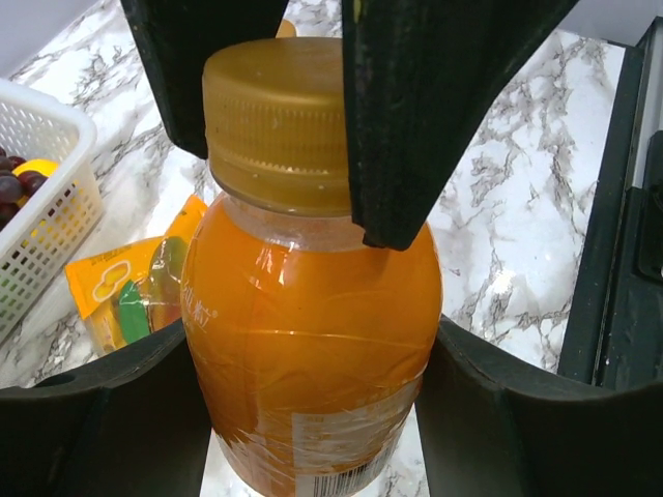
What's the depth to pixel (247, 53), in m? 0.071
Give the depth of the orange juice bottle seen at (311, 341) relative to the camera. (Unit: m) 0.075
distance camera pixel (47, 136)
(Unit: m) 0.368
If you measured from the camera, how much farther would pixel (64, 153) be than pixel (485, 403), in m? 0.306
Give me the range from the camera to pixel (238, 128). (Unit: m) 0.061
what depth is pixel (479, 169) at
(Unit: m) 0.446
